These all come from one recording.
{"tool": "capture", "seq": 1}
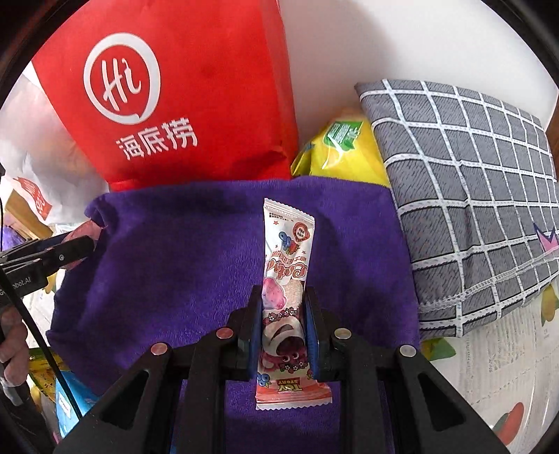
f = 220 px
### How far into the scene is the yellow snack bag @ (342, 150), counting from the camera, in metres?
0.166

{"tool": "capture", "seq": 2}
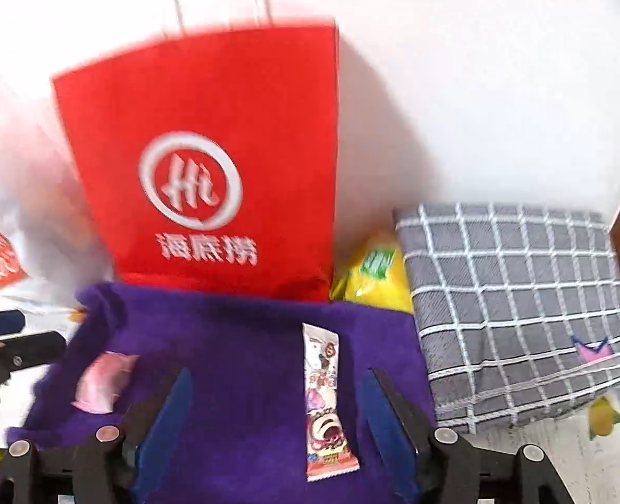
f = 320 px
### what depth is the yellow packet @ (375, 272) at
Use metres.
0.314

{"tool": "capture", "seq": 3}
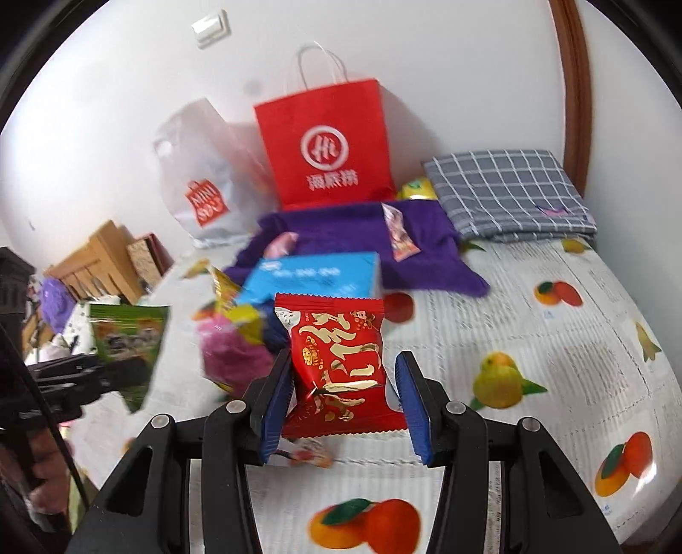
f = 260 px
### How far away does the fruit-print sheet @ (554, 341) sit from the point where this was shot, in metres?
0.219

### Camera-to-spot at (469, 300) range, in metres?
0.293

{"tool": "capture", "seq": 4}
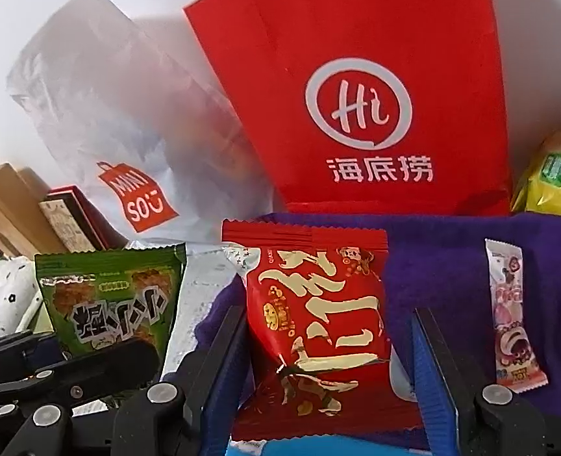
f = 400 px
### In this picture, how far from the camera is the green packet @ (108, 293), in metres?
0.158

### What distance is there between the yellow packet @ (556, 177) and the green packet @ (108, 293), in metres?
0.352

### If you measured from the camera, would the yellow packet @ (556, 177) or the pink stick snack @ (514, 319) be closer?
pink stick snack

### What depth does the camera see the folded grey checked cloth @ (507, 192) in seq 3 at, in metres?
0.417

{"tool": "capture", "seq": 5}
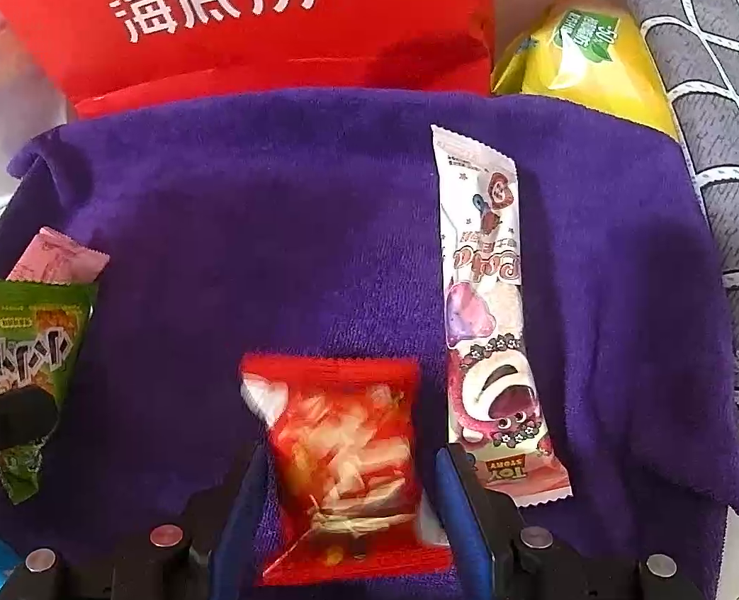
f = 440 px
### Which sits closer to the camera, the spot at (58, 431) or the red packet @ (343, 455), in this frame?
red packet @ (343, 455)

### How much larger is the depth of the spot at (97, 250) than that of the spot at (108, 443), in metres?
0.049

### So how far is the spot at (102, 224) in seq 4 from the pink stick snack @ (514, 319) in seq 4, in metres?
0.832

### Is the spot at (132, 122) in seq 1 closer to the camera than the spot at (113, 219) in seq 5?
yes

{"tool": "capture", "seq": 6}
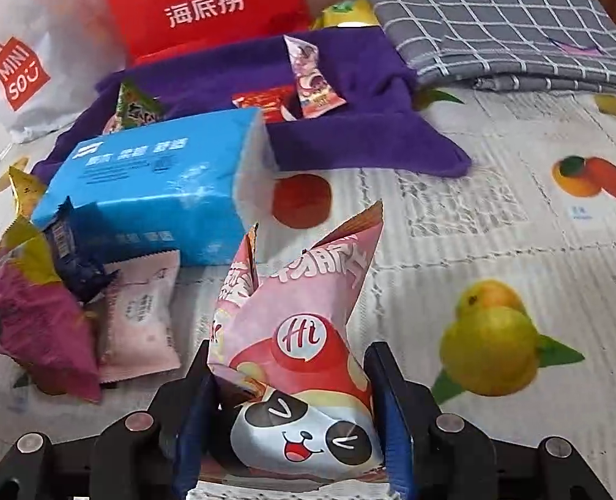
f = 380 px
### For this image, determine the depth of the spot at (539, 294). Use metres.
0.176

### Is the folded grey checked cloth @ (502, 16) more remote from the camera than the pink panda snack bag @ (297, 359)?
yes

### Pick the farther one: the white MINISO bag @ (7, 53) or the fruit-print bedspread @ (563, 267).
white MINISO bag

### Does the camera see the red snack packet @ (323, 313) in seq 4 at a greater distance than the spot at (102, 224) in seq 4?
no

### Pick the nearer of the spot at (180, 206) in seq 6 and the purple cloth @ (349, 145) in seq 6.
spot at (180, 206) in seq 6

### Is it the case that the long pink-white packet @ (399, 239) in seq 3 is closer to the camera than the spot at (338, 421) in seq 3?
no

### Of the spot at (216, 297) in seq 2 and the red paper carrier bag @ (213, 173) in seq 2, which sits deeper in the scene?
spot at (216, 297) in seq 2

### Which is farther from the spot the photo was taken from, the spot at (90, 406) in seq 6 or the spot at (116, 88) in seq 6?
spot at (116, 88) in seq 6

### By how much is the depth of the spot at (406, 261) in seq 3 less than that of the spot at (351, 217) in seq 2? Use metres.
0.056

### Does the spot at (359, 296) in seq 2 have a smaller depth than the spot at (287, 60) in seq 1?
no

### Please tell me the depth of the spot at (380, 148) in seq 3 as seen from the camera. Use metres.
0.414

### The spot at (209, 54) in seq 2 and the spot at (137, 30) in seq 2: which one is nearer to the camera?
spot at (209, 54) in seq 2

